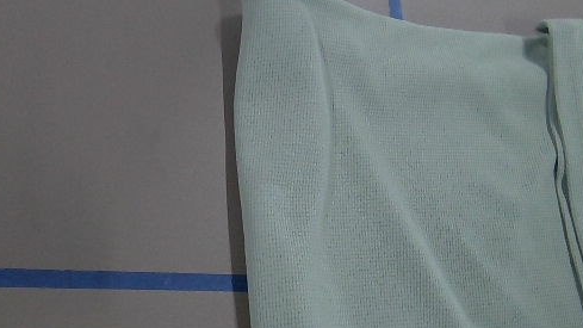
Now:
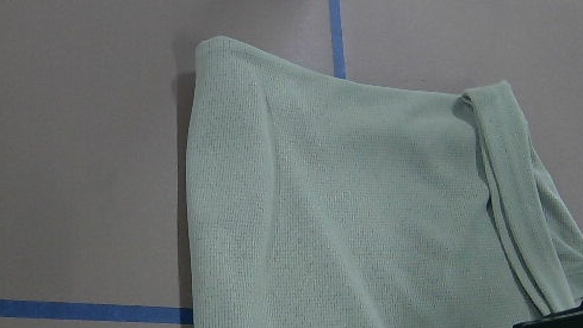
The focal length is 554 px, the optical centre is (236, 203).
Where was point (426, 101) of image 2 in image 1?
[492, 43]
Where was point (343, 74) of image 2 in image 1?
[400, 14]
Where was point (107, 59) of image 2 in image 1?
[145, 1]
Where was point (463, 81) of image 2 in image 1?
[531, 21]
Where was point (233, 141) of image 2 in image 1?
[284, 90]
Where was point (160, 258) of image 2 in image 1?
[210, 219]
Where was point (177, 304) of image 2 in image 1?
[229, 271]
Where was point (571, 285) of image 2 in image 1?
out of view
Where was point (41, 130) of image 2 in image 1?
[77, 82]
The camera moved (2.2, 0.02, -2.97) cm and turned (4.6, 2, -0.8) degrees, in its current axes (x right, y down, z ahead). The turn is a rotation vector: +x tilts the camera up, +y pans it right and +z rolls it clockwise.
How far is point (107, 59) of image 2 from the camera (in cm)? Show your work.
Same point in image 1: (145, 1)
Lens distortion: small
Without the rotation = (145, 1) rotated by (-4.6, -2, 0.8) degrees = (130, 48)
Shift in x = 130 - 107 = 23 px
Pixels from centre = 130 - 236 = -106 px
Depth = (focal length * move right - pixels from centre * move ahead) / shift = (554 * 2.2 - (-106) * (-2.97)) / 23 = (1218.8 - 314.82) / 23 = 903.98 / 23 = 39.3 cm
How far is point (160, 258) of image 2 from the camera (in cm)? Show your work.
Same point in image 1: (210, 219)
Lens distortion: small
Without the rotation = (210, 219) rotated by (-4.6, -2, 0.8) degrees = (190, 263)
Shift in x = 190 - 160 = 30 px
Pixels from centre = 190 - 236 = -46 px
Depth = (focal length * move right - pixels from centre * move ahead) / shift = (554 * 2.2 - (-46) * (-2.97)) / 30 = (1218.8 - 136.62) / 30 = 1082.18 / 30 = 36.1 cm
